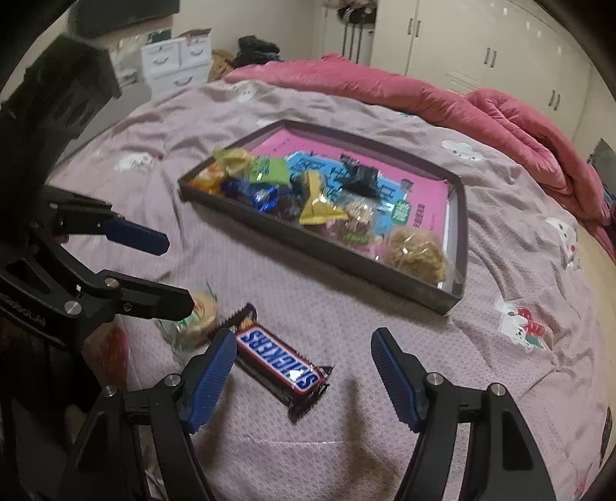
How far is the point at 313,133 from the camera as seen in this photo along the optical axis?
13.36 inches

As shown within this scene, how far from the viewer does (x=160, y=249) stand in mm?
163

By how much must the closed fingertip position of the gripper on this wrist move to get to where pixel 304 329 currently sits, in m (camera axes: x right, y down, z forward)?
(-0.002, 0.007, 0.039)

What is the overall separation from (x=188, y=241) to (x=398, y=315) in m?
0.201

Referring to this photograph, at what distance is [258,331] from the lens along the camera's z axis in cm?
15.0

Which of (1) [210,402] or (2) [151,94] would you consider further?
(2) [151,94]

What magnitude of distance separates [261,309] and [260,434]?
0.303 feet

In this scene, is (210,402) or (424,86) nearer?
(210,402)

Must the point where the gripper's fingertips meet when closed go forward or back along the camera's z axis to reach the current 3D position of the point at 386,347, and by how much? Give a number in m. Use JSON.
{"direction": "back", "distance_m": 0.032}

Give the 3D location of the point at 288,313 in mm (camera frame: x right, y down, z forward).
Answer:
(-12, 33, 176)

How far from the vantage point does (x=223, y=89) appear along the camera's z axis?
18.28 inches

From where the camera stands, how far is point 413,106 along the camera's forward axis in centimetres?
54.1

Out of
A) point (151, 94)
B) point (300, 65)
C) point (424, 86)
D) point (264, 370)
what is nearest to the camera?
point (264, 370)

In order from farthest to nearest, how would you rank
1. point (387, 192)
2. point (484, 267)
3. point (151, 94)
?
point (151, 94)
point (387, 192)
point (484, 267)

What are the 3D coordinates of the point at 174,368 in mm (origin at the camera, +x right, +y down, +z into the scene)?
(-94, 71, 140)

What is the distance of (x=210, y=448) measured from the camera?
10.9cm

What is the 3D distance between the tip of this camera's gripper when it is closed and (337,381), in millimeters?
44

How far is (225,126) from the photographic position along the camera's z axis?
343 mm

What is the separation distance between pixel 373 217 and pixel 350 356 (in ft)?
0.381

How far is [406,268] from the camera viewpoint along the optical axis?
176mm

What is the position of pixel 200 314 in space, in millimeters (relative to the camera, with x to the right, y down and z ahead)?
(-73, 31, 150)

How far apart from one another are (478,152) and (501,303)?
361mm

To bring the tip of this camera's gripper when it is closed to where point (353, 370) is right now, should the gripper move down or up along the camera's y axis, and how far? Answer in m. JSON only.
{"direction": "down", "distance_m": 0.032}

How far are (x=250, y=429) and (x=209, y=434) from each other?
0.094ft

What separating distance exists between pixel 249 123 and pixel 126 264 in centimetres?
33.7

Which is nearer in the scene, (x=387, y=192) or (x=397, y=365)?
(x=397, y=365)

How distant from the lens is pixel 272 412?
12.7cm
